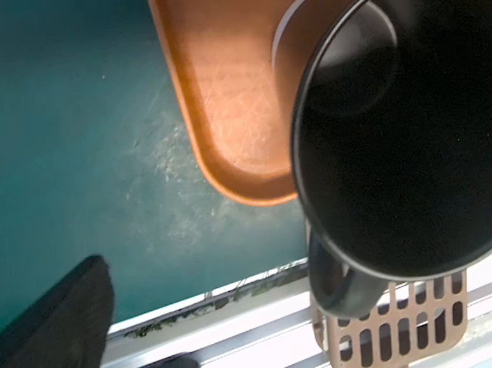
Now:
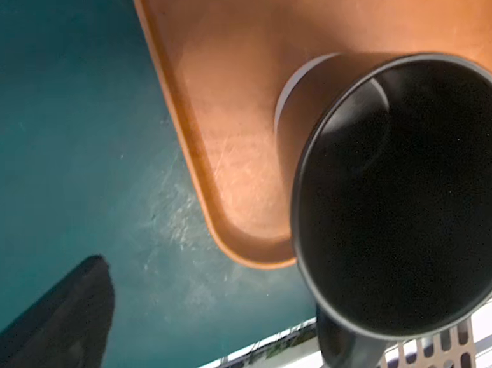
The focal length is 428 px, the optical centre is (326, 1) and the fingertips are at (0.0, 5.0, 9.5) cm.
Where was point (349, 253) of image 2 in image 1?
[353, 191]
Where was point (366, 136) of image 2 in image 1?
[372, 73]
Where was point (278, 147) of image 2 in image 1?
[275, 79]
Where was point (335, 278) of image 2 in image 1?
[339, 215]
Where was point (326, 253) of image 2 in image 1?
[329, 190]
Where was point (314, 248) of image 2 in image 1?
[313, 179]
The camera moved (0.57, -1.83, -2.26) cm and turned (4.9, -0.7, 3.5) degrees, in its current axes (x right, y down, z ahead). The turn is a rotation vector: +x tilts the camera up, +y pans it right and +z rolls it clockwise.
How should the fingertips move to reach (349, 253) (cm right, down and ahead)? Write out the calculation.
In image 1: (353, 191)
Lens distortion: small, but non-square pixels can throw off triangulation
Depth by eye ~ 16.6 cm
Right of the camera ~ 0.9 cm
Down from the camera ~ 9.1 cm
From the fingertips = (right, down, depth) - fingertips = (0.9, 9.1, 16.6) - (0.0, 5.0, 9.5) = (0.9, 4.1, 7.1) cm
Between the fingers? no
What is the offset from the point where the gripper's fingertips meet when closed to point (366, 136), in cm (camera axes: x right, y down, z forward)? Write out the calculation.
In image 1: (372, 73)
Lens distortion: small, but non-square pixels can throw off triangulation
Depth by eye ~ 23.1 cm
Right of the camera ~ 2.2 cm
Down from the camera ~ 6.8 cm
From the fingertips = (right, down, depth) - fingertips = (2.2, 6.8, 23.1) - (0.0, 5.0, 9.5) = (2.2, 1.8, 13.6) cm
Between the fingers? no
